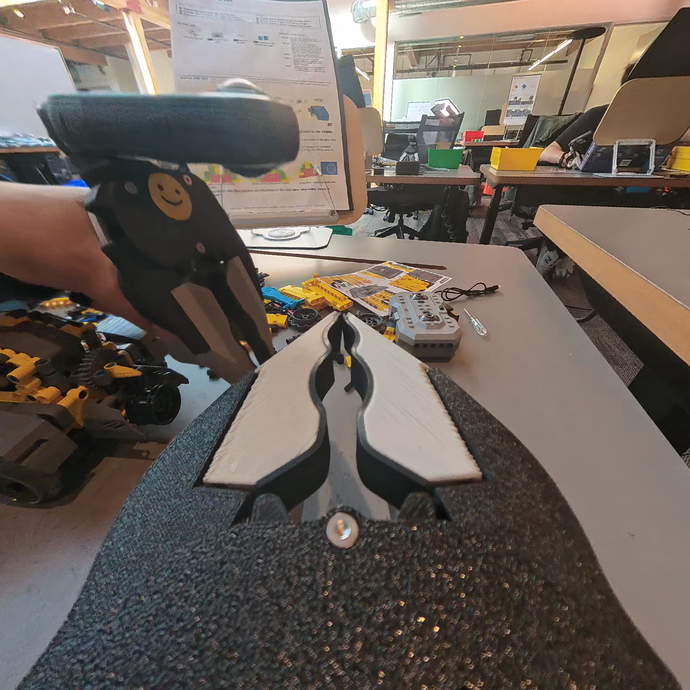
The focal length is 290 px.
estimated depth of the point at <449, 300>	0.407 meters
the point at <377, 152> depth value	1.627 meters
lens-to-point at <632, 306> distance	0.277 meters
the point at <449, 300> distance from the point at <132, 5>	7.943 meters
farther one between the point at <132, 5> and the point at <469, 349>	the point at <132, 5>
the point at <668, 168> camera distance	1.549 meters
